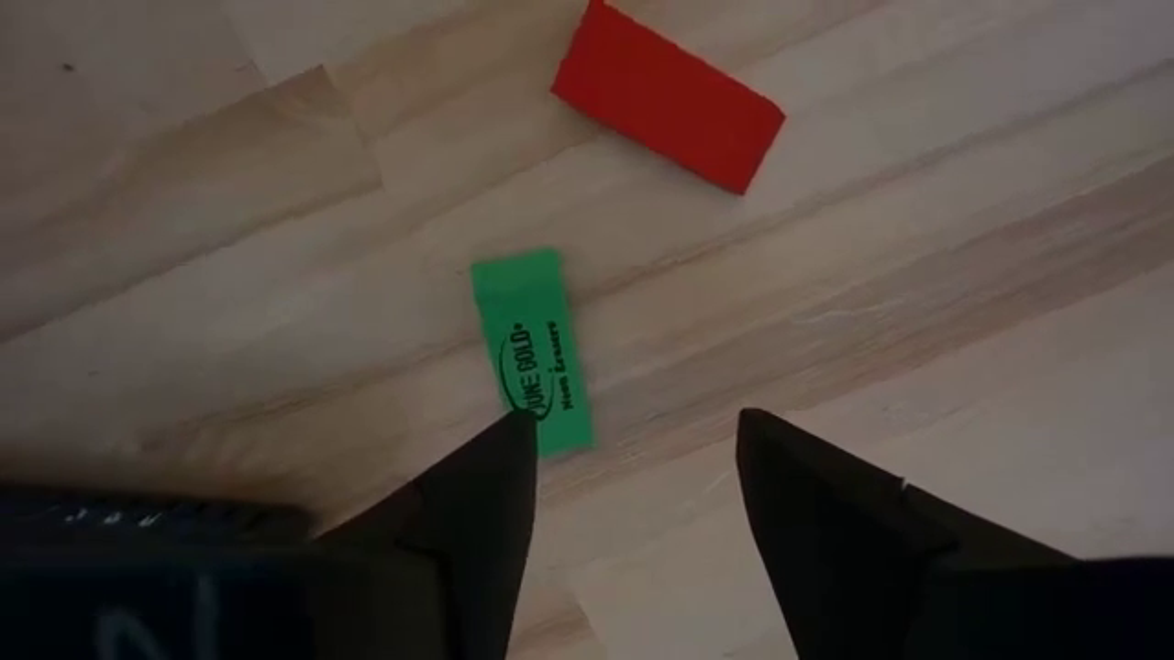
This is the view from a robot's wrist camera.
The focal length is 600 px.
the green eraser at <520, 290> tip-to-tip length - 5.0 cm
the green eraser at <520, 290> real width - 1.9 cm
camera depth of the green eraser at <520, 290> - 13.6 cm
